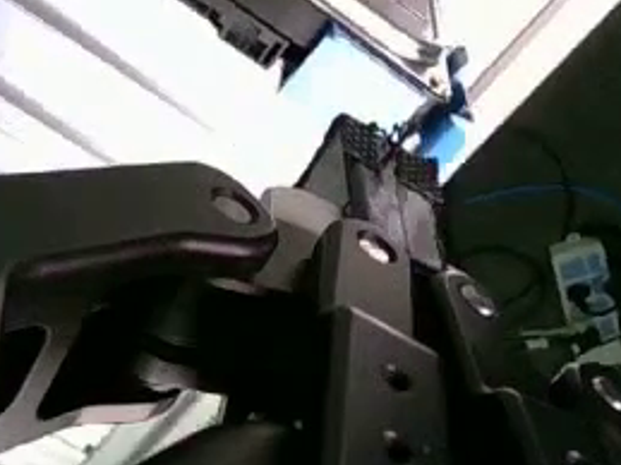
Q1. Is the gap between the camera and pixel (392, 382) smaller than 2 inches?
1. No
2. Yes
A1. 1

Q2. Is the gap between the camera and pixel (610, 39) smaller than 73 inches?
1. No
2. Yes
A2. 2

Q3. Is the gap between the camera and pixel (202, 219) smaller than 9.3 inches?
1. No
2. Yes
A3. 2

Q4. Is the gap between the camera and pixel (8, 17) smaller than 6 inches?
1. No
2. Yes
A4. 1

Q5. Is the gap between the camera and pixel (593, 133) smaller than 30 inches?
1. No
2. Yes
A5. 1

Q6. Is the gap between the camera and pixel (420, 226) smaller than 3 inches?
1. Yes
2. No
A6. 2

